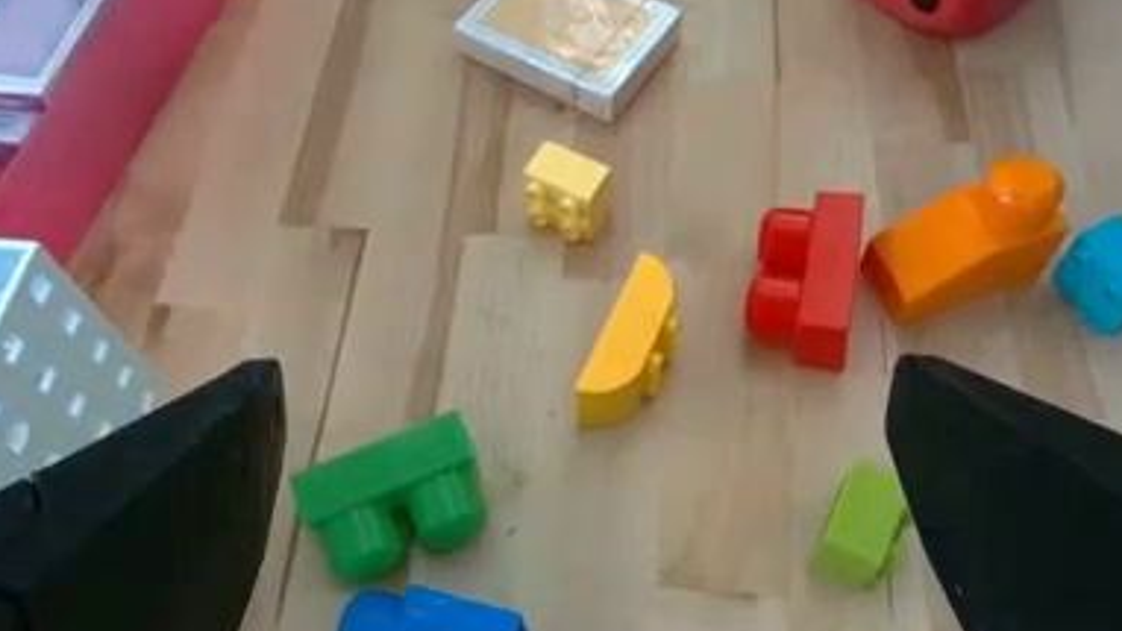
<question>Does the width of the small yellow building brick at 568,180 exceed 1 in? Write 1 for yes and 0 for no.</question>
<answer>1</answer>
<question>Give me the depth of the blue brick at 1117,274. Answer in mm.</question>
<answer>That's 348 mm.</answer>
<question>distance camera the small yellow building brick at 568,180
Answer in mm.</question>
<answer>About 391 mm.</answer>
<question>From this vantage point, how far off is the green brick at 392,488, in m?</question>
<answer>About 0.326 m from the camera.</answer>
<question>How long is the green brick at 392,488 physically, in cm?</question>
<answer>around 5.8 cm</answer>
